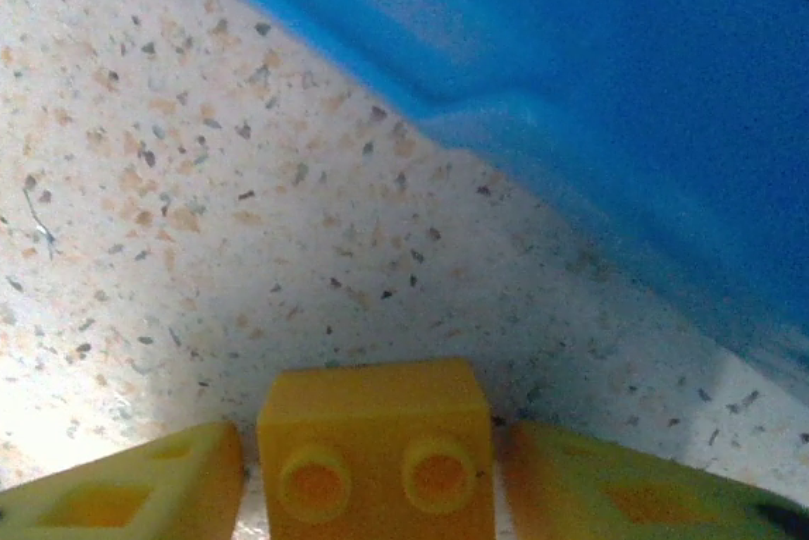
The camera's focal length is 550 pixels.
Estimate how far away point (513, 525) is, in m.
0.089
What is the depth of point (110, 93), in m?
0.086
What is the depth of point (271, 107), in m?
0.086
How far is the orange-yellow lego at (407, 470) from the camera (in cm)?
7.3
